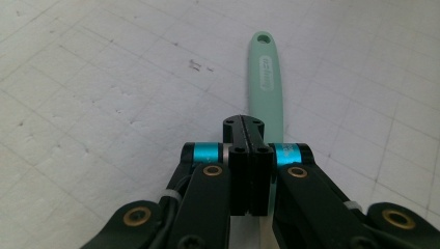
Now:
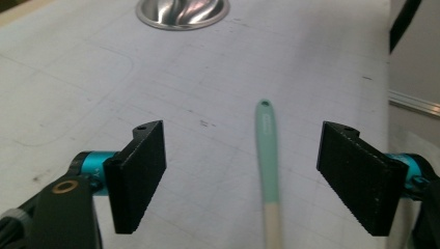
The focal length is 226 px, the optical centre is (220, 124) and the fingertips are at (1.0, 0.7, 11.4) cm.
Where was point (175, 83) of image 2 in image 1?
[158, 0]
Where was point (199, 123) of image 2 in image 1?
[188, 65]
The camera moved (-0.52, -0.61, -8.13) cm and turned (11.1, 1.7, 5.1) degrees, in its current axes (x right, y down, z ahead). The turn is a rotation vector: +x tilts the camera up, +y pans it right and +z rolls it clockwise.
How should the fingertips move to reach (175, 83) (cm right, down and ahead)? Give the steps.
Same point in image 1: (158, 0)
Lens distortion: small
With the camera's turn undone = (158, 0) rotated by (-11.1, -1.7, -5.1) degrees = (148, 57)
Parallax in x = 148 - 175 = -27 px
Pixels from centre = 148 - 220 = -72 px
Depth = (focal length · move right - pixels from centre · move ahead) / parallax = (226 · (-0.52) - (-72) · (-8.13)) / (-27) = (-117.52 - 585.36) / (-27) = -702.88 / (-27) = 26.0 cm
Right of the camera = (x - centre x) · depth / focal length = (175 - 220) · 26.0 / 226 = -5.2 cm
Down from the camera = (y - centre y) · depth / focal length = (83 - 124) · 26.0 / 226 = -4.7 cm
Offset = (right, down, depth) - fingertips = (-5.2, -4.7, 26.0) - (1.0, 0.7, 11.4) = (-6.2, -5.4, 14.6) cm
Would closing now pinch that exact spot? no
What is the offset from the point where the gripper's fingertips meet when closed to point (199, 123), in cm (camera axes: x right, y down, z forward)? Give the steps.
Same point in image 1: (188, 65)
Lens distortion: small
With the camera's turn undone = (188, 65) rotated by (-11.1, -1.7, -5.1) degrees = (179, 113)
Parallax in x = 179 - 199 = -20 px
Pixels from centre = 179 - 220 = -41 px
Depth = (focal length · move right - pixels from centre · move ahead) / parallax = (226 · (-0.52) - (-41) · (-8.13)) / (-20) = (-117.52 - 333.33) / (-20) = -450.85 / (-20) = 22.5 cm
Right of the camera = (x - centre x) · depth / focal length = (199 - 220) · 22.5 / 226 = -2.1 cm
Down from the camera = (y - centre y) · depth / focal length = (123 - 124) · 22.5 / 226 = -0.1 cm
Offset = (right, down, depth) - fingertips = (-2.1, -0.1, 22.5) - (1.0, 0.7, 11.4) = (-3.1, -0.8, 11.1) cm
Would closing now pinch that exact spot? no
